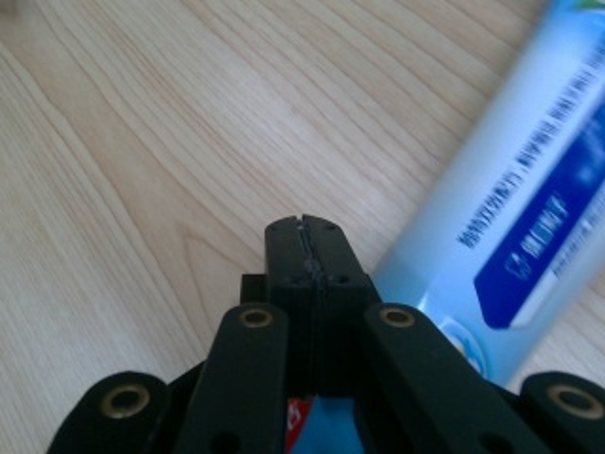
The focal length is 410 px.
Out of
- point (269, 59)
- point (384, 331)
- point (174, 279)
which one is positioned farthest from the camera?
point (269, 59)

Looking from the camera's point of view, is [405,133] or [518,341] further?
[405,133]

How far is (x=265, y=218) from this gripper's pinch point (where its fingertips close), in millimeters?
25

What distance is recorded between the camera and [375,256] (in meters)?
0.126

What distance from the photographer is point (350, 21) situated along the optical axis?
5.97 inches

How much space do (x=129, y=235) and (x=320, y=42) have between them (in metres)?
0.097

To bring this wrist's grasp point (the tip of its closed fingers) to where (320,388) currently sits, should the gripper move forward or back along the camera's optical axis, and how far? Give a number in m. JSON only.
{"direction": "back", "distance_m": 0.034}

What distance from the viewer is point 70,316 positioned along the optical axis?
0.428 ft

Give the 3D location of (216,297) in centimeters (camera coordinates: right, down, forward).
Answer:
(-2.7, 2.2, 12.8)

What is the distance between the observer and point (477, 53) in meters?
0.142

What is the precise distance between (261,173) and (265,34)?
2.24 inches

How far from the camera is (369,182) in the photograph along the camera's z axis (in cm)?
13.3

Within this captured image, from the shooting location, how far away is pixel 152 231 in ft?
0.447

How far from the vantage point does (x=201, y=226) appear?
13.5cm

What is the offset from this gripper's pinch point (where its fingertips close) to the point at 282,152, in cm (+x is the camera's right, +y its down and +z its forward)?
(-0.5, -3.2, 2.7)

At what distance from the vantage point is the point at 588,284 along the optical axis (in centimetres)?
11.7

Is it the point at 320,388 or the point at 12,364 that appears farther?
the point at 12,364

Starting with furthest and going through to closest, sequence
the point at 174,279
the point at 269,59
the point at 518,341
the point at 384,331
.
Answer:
the point at 269,59 > the point at 174,279 > the point at 518,341 > the point at 384,331

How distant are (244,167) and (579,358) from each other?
110 mm

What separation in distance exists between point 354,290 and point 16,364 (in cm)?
12.1

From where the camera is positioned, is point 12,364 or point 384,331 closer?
point 384,331

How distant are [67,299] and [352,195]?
102mm

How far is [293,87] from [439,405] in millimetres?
120

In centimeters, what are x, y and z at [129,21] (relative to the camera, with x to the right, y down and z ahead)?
(-7.2, -8.6, 16.5)

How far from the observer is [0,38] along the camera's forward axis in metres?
0.171

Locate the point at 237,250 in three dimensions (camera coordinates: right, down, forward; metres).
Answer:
(-0.021, 0.008, 0.131)

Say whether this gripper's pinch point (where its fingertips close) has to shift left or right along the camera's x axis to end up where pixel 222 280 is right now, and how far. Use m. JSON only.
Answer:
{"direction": "left", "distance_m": 0.024}
